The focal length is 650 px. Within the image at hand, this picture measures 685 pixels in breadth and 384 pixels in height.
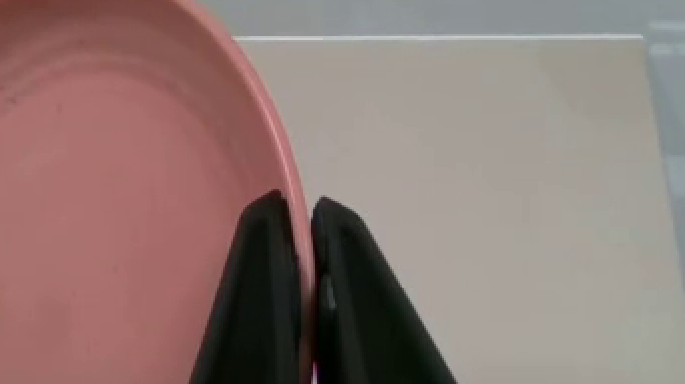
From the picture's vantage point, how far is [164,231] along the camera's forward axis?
0.145 meters

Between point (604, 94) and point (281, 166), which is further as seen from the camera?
point (604, 94)

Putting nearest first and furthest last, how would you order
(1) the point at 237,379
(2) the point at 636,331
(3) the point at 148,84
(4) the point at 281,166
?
(1) the point at 237,379
(4) the point at 281,166
(3) the point at 148,84
(2) the point at 636,331

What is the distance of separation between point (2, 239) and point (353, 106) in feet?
1.478

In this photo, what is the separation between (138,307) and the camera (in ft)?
0.476

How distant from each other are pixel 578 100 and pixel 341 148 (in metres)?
0.197

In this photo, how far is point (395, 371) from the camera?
88 millimetres

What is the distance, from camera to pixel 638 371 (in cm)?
36.8

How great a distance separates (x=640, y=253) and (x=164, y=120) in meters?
0.369

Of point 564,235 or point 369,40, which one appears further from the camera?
point 369,40

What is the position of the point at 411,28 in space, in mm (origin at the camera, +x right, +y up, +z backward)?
(65, 163, -682)

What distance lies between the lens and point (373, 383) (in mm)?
86

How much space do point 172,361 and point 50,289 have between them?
0.141 ft

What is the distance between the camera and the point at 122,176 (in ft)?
0.499

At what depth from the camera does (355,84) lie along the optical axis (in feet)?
2.038

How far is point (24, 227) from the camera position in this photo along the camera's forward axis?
0.531 ft

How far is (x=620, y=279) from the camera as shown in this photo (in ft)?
1.371

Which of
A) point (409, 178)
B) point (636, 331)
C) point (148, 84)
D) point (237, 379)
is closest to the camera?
point (237, 379)

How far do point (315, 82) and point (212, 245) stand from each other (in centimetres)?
50.7

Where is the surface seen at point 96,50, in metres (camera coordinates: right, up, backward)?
(-0.061, 0.035, -0.157)

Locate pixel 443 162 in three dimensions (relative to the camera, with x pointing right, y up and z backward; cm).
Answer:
(7.5, 2.2, -52.2)

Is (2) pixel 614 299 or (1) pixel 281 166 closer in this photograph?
(1) pixel 281 166

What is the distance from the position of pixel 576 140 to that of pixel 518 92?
3.09 inches
